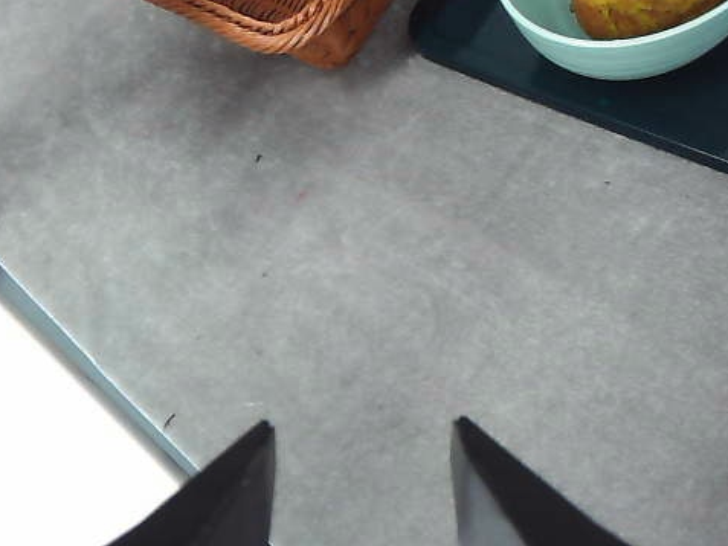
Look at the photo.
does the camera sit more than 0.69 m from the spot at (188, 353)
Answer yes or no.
No
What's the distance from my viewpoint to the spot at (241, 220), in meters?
0.391 m
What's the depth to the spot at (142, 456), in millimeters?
358 mm
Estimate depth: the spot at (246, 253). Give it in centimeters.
38.1 cm
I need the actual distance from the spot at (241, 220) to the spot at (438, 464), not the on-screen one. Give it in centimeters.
17.8 cm
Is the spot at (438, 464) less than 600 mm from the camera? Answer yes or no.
Yes
